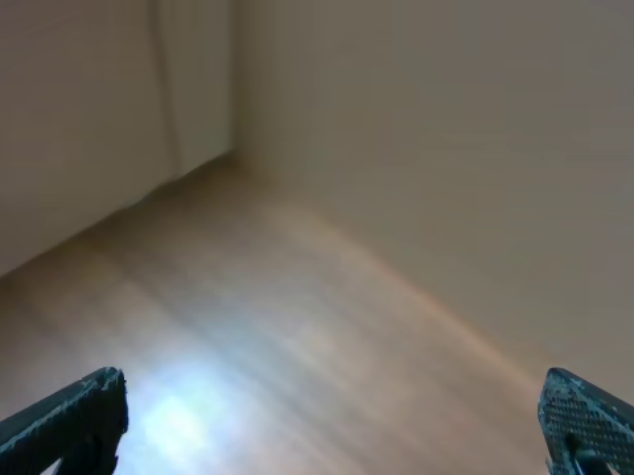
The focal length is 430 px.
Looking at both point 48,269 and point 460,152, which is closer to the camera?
point 460,152

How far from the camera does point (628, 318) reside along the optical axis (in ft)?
1.41

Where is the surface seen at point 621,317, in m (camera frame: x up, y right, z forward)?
(-0.085, 0.322, 0.433)

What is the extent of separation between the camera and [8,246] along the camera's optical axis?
563 millimetres

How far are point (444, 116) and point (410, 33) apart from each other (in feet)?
0.30

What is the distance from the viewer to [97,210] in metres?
0.64

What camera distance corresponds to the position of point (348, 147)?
0.58 metres

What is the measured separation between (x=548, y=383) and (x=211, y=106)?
2.264ft

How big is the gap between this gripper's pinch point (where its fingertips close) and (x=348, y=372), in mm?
473

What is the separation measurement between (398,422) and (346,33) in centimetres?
46.0

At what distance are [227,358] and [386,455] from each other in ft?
0.73

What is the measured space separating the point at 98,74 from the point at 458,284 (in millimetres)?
528

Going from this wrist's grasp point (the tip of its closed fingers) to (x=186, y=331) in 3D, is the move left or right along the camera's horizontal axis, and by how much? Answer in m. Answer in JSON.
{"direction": "left", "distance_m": 0.170}

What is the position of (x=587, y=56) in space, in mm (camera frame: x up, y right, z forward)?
(146, 217, 331)

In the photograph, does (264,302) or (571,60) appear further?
(264,302)

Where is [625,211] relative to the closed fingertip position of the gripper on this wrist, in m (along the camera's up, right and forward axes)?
(0.057, 0.277, 0.279)

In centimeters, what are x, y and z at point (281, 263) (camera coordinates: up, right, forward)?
(-3.9, -5.1, 64.4)

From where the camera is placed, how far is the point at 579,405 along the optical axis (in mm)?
78

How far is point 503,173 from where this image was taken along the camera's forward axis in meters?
0.44

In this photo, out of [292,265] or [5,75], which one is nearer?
[5,75]

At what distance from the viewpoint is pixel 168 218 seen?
2.214 ft

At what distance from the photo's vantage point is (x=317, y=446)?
485mm

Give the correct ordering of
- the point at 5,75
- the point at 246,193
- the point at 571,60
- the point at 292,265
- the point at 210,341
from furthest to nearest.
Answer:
the point at 246,193, the point at 292,265, the point at 210,341, the point at 5,75, the point at 571,60

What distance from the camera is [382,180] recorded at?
571mm

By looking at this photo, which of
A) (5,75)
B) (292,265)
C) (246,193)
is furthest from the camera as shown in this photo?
(246,193)

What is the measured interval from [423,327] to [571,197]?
274 mm

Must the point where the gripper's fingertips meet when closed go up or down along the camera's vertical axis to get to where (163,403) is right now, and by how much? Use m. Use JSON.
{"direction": "down", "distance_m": 0.157}
